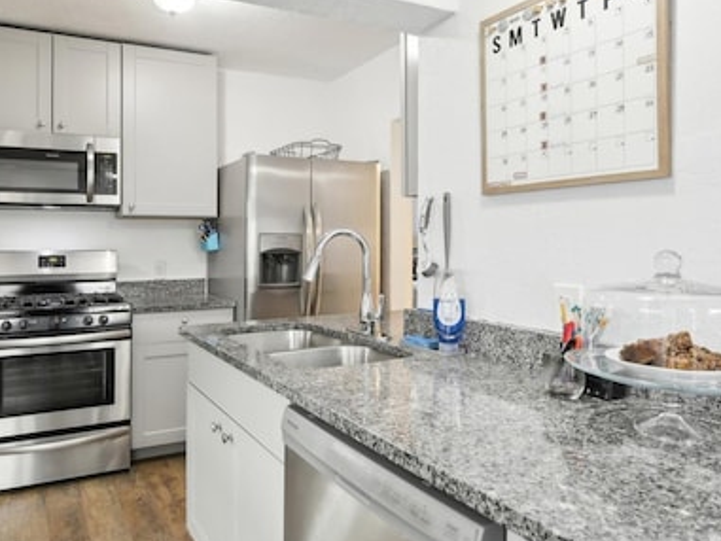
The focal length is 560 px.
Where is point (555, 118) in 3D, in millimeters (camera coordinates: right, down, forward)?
(520, -418, 1603)

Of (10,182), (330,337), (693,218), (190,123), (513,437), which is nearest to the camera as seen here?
(513,437)

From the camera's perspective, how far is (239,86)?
3.93m

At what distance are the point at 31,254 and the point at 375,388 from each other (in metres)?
2.66

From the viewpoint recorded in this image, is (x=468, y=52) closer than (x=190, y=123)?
Yes

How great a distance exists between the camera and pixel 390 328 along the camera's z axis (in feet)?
7.38

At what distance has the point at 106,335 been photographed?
9.38ft

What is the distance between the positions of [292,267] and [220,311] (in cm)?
50

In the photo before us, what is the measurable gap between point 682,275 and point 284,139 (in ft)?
10.5

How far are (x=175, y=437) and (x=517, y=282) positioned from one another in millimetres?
2259

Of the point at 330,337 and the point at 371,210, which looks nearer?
the point at 330,337

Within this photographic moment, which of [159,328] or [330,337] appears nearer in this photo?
[330,337]

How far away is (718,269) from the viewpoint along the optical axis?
1.32 metres

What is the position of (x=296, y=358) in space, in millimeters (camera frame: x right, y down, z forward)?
(-242, 317, 2019)

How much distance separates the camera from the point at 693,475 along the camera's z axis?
3.08 ft

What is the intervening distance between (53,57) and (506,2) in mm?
2499

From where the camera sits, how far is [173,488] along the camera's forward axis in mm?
2769

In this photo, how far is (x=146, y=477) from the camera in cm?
289

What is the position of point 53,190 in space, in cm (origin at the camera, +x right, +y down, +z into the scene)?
(-172, -45, 292)

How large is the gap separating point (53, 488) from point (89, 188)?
161 cm

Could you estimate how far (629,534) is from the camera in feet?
2.40

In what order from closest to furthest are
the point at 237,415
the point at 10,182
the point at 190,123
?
the point at 237,415
the point at 10,182
the point at 190,123

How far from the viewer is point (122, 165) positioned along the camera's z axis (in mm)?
3167
